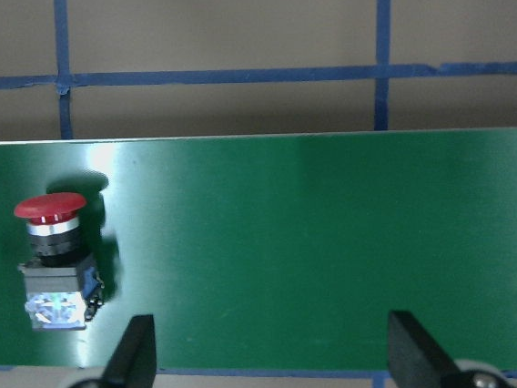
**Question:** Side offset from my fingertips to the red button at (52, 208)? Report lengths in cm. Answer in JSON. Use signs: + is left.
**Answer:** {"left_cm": 12.0}

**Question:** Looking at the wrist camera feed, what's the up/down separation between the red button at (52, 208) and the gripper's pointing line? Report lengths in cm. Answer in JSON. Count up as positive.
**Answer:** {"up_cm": 2.9}

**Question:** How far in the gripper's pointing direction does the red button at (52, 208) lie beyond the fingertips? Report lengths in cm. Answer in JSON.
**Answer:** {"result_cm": 8.7}

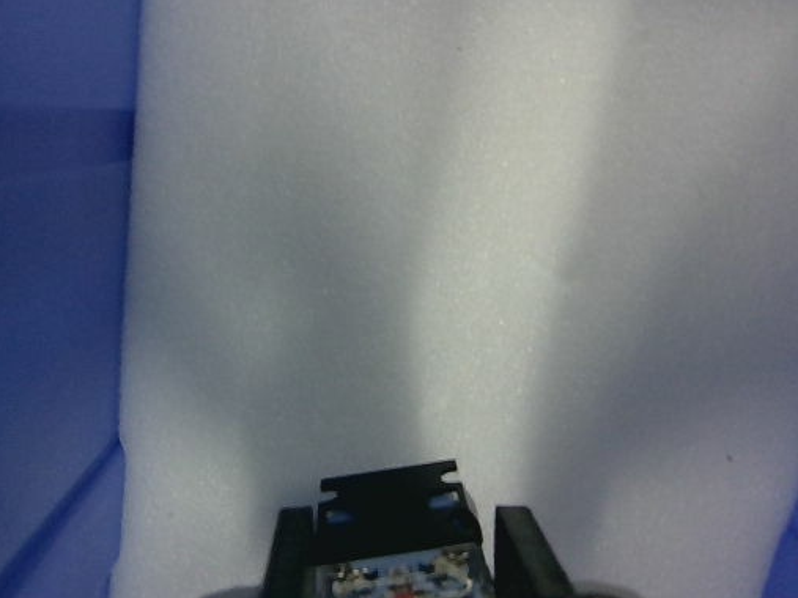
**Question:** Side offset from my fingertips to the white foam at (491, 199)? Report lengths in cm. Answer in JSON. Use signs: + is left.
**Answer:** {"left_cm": -2.1}

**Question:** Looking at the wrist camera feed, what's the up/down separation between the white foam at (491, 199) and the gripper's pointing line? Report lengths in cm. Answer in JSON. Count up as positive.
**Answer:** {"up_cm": 7.7}

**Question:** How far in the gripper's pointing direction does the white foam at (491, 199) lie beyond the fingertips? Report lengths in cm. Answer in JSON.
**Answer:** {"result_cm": 2.0}

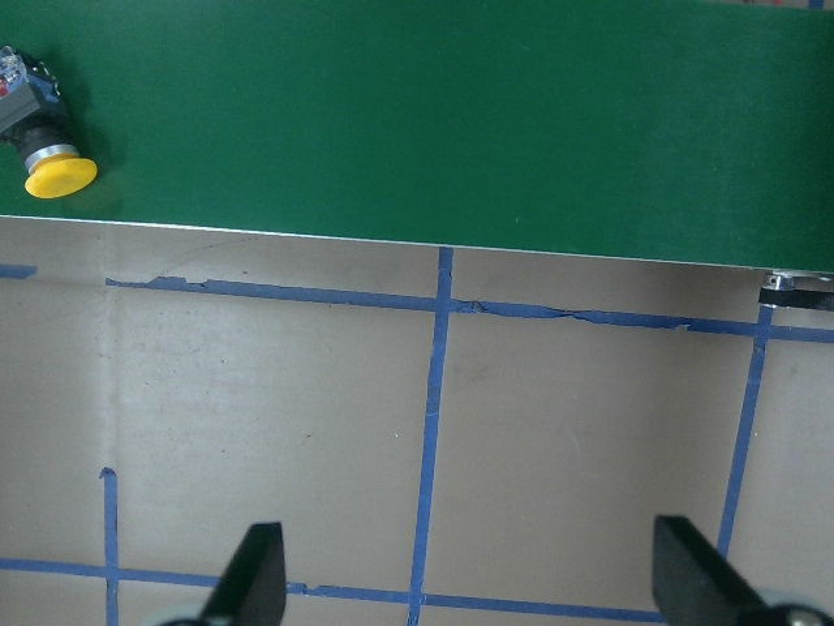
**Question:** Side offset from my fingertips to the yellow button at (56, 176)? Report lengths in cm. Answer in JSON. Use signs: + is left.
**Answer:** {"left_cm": 21.9}

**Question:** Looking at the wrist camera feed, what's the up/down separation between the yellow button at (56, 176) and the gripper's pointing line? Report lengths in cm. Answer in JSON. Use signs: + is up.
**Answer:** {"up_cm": 11.7}

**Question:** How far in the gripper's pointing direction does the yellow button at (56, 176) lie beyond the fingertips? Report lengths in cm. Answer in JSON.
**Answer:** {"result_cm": 19.2}

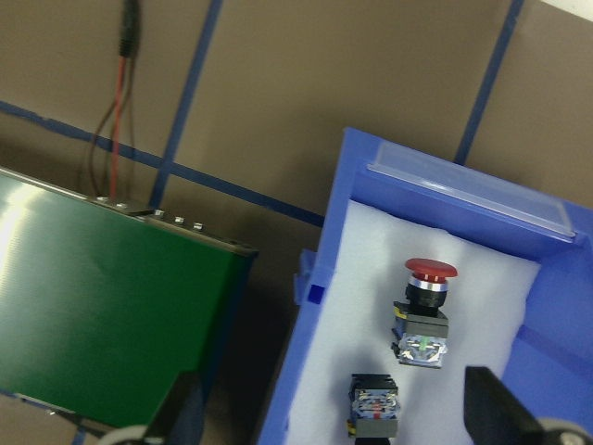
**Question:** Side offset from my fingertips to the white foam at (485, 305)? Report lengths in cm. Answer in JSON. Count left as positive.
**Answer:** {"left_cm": -13.9}

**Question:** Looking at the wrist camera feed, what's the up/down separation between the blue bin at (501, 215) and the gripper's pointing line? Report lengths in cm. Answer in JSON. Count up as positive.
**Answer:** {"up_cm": 4.8}

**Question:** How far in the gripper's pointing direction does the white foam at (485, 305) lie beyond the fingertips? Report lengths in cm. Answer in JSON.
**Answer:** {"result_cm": 19.2}

